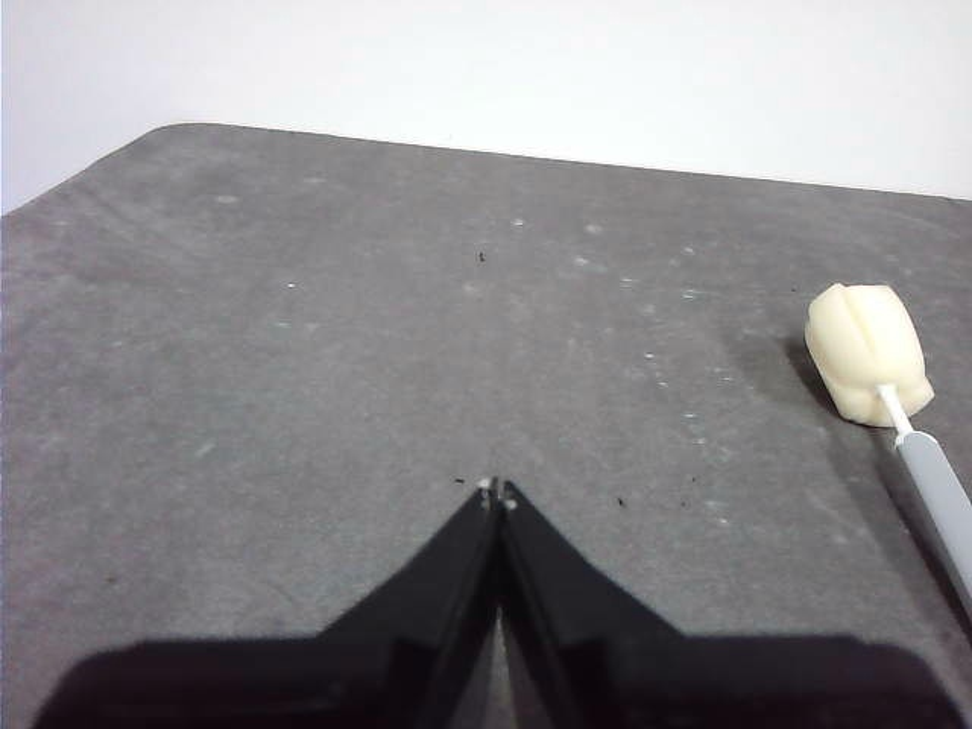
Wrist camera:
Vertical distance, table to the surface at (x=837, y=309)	4 cm
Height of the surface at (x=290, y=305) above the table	0 cm
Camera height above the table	21 cm
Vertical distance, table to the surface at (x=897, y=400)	2 cm
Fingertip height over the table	11 cm
